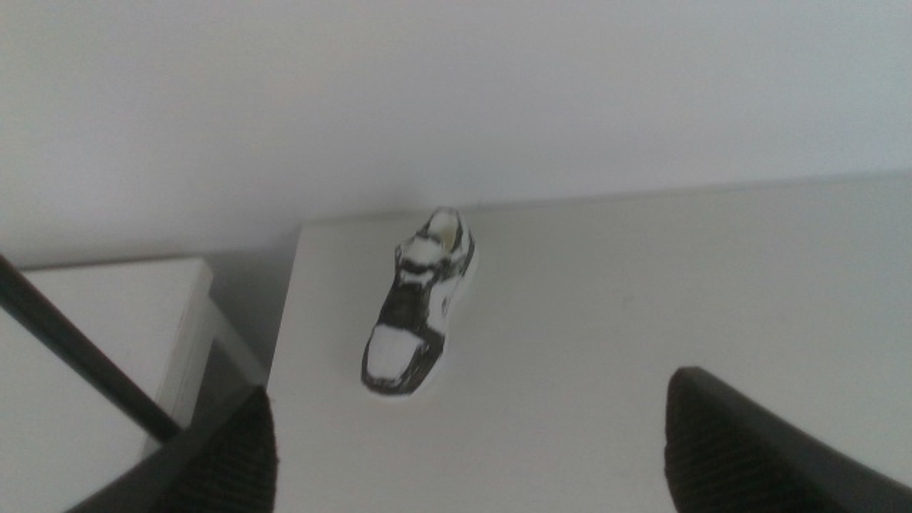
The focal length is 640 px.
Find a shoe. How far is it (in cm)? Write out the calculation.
Pixel: (418, 321)
Opposite edges: (390, 293), (448, 312)
Size in pixels = sqrt((448 - 390)**2 + (312 - 293)**2) = 61 px
True size ~ 4.8 cm
Distance = focal length * true size / size in pixels = 640 * 4.8 / 61 = 50.4 cm
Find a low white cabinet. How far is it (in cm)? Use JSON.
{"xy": [143, 325], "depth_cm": 58.3}
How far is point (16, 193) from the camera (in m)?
0.60
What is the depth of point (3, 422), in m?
0.53
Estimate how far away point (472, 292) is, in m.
0.56
